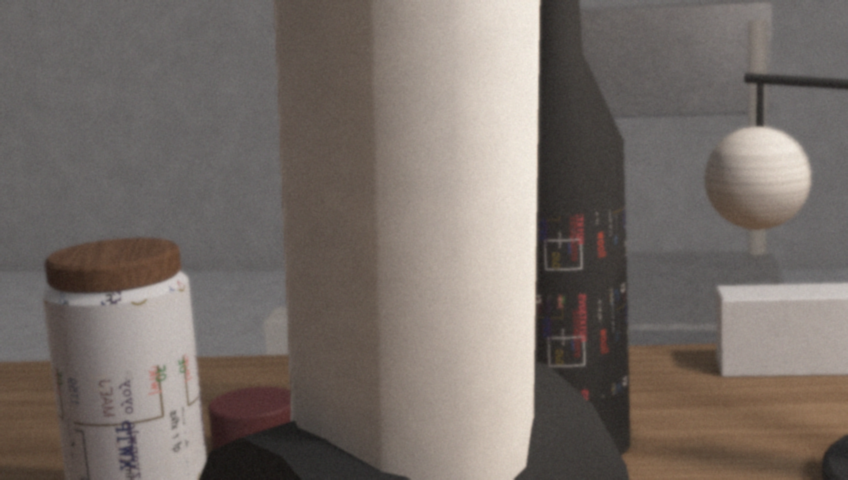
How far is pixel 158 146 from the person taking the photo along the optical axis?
3.984 metres

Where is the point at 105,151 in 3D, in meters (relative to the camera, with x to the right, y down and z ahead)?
(-1.047, -0.291, 4.028)

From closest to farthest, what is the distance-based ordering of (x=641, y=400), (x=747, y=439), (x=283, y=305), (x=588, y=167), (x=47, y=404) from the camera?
(x=588, y=167)
(x=747, y=439)
(x=641, y=400)
(x=47, y=404)
(x=283, y=305)

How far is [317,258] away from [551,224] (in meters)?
0.345

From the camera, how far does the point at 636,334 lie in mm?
1575

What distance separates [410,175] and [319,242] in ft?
0.117

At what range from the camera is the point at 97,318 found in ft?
2.084

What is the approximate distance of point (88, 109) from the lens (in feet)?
13.151

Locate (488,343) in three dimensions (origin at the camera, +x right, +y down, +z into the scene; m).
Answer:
(0.019, 0.031, 0.362)

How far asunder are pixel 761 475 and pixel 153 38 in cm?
347.1

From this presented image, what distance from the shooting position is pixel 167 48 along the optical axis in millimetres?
3903

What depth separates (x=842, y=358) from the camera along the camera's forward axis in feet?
2.759

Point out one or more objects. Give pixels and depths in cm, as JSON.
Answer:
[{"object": "ball", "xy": [757, 178], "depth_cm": 64.6}]

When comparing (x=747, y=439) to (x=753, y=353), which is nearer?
(x=747, y=439)

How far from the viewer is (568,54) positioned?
27.13 inches

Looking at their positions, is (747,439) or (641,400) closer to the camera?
(747,439)

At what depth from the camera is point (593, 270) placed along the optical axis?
694 mm

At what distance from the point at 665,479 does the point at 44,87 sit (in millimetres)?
3664
